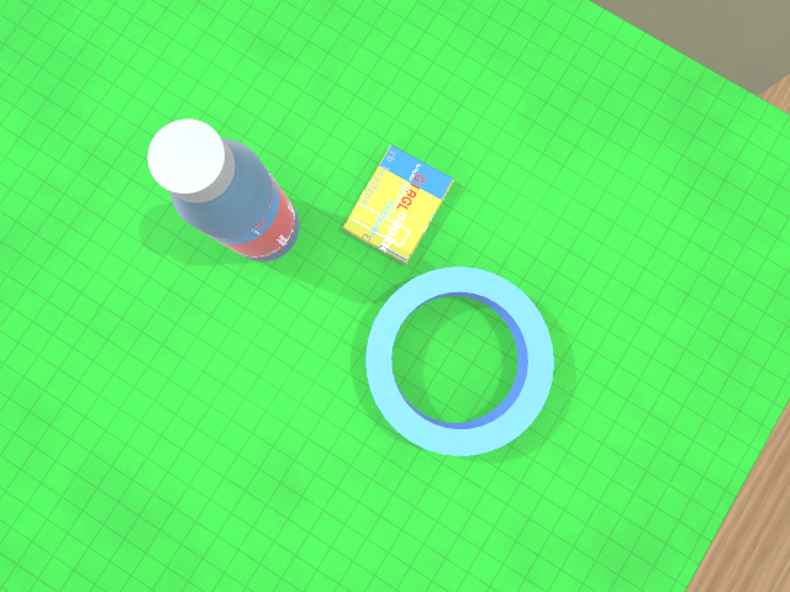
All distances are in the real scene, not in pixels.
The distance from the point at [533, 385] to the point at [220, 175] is 19.3 cm.
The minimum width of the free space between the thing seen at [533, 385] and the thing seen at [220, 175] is 6.8 cm.
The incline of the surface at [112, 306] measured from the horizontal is 0°.
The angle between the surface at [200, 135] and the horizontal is 0°.
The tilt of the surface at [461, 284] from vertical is 90°.
